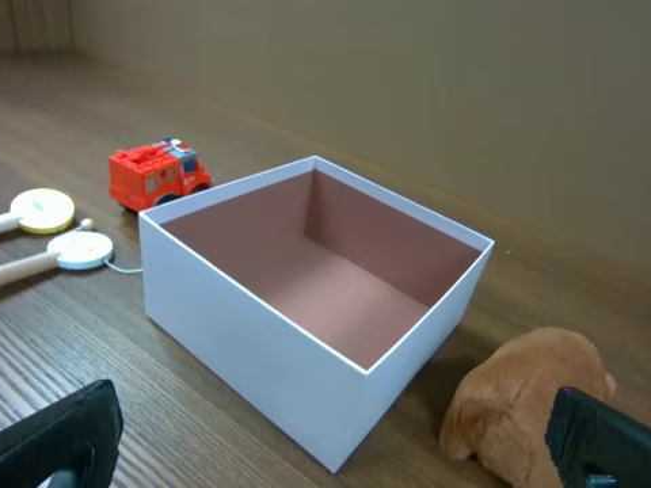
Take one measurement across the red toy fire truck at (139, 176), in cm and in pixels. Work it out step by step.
Real span ≈ 8.8 cm
Endpoints: (108, 188), (196, 157)
Span in pixels = √((196 − 108)² + (188 − 157)²) = 93 px
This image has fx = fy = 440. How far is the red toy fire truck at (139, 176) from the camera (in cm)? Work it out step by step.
Depth = focal length × real span / span in pixels = 440 × 8.8 / 93 = 41.6 cm
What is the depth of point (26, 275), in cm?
34.8
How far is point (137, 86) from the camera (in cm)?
79.3
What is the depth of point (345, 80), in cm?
66.5
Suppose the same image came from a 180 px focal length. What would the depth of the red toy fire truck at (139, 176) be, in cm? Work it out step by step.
Depth = focal length × real span / span in pixels = 180 × 8.8 / 93 = 17.0 cm
